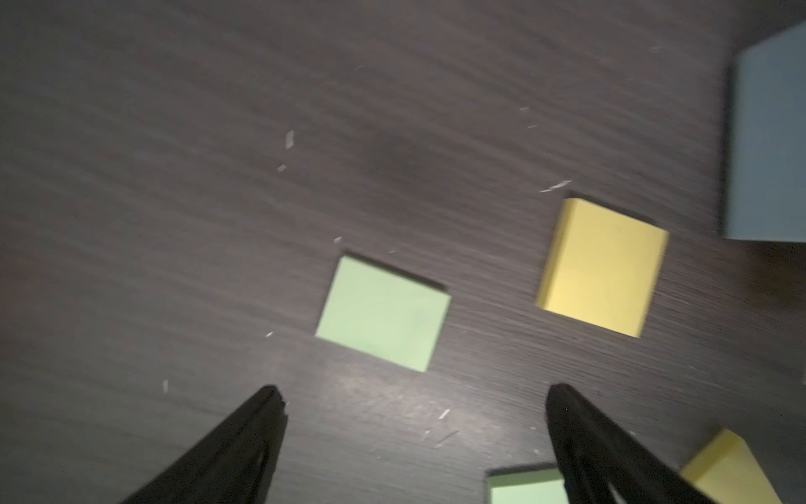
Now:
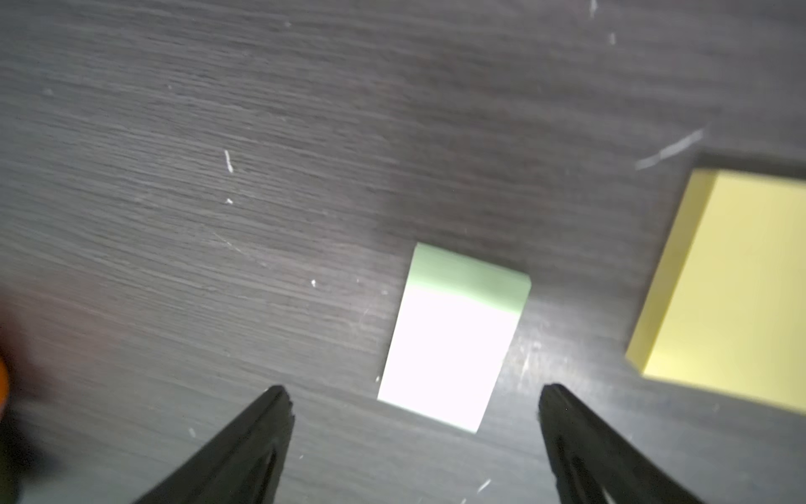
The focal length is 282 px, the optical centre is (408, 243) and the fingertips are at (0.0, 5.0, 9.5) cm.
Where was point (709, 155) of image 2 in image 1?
[574, 191]
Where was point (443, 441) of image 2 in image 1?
[392, 372]
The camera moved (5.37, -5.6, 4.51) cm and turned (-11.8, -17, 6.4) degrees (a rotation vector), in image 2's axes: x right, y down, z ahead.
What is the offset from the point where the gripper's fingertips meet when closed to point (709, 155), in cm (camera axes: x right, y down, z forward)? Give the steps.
Match in image 1: (574, 191)
Lens distortion: small
Without the rotation = (574, 191) rotated by (11.8, 17, -6.4) degrees = (724, 70)
Parallax in y = 70 - 155 = -85 px
Pixels from centre = 70 - 243 = -173 px
Depth = (focal length * move down - pixels from centre * move ahead) / parallax = (282 * (-5.6) - (-173) * 4.51) / (-85) = (-1579.2 - (-780.23)) / (-85) = -798.97 / (-85) = 9.4 cm
Right of the camera ~ 10.1 cm
Down from the camera ~ -2.7 cm
Offset = (right, down, depth) - fingertips = (10.1, -2.7, 9.4) - (0.0, 5.0, 9.5) = (10.1, -7.7, -0.1) cm
Between the fingers? no
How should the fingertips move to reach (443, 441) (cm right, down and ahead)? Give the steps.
Match in image 1: (392, 372)
Lens distortion: small
Without the rotation = (392, 372) rotated by (11.8, 17, -6.4) degrees = (486, 306)
Parallax in y = 306 - 441 = -135 px
Pixels from centre = 306 - 243 = 63 px
Depth = (focal length * move down - pixels from centre * move ahead) / parallax = (282 * (-5.6) - 63 * 4.51) / (-135) = (-1579.2 - 284.13) / (-135) = -1863.33 / (-135) = 13.8 cm
Right of the camera ~ 1.7 cm
Down from the camera ~ 9.1 cm
Offset = (right, down, depth) - fingertips = (1.7, 9.1, 13.8) - (0.0, 5.0, 9.5) = (1.7, 4.1, 4.3) cm
Between the fingers? no
